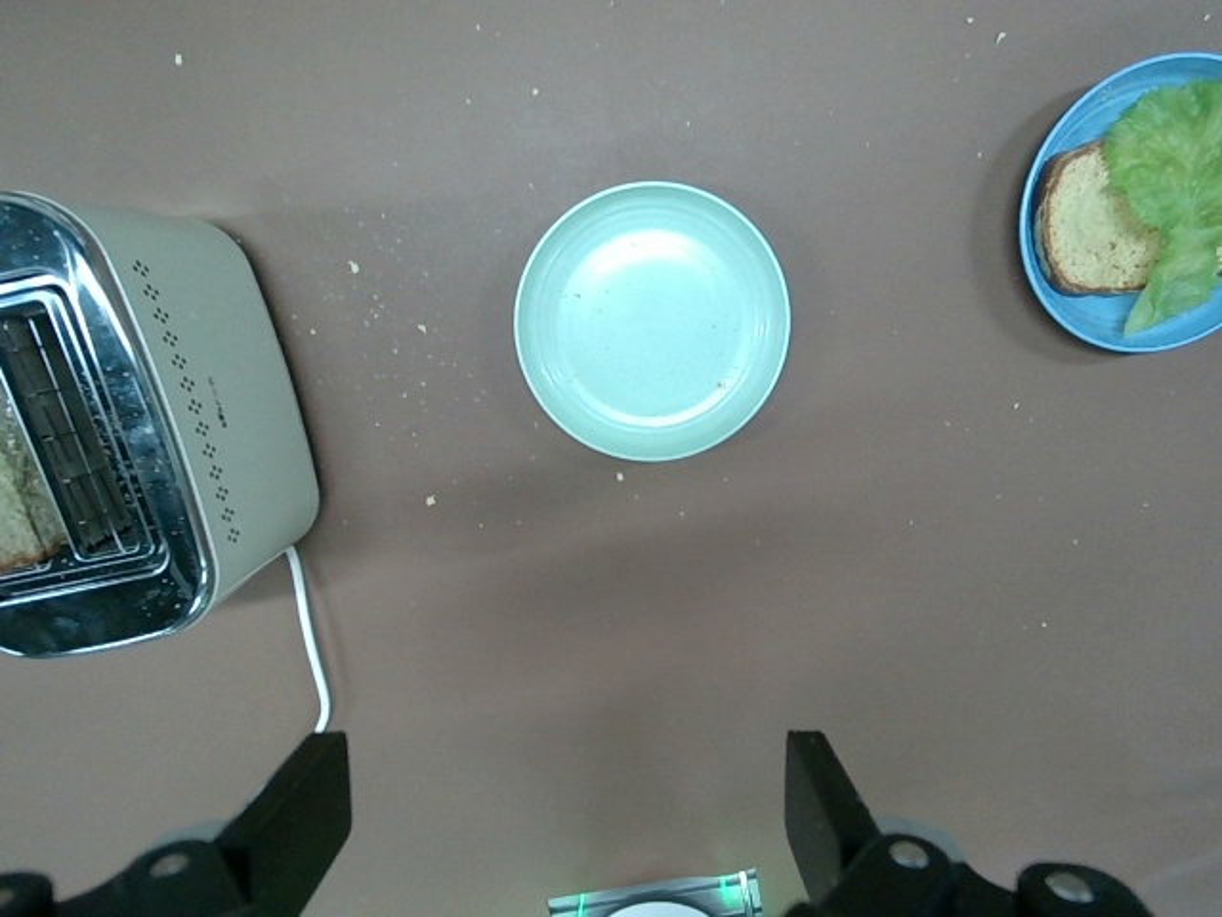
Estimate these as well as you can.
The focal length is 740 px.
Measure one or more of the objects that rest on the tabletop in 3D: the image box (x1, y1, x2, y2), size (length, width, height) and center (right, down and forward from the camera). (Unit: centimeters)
1. blue plate: [516, 181, 790, 460], [19.4, 19.3, 1.8], [3.0, -9.8, 54.7] cm

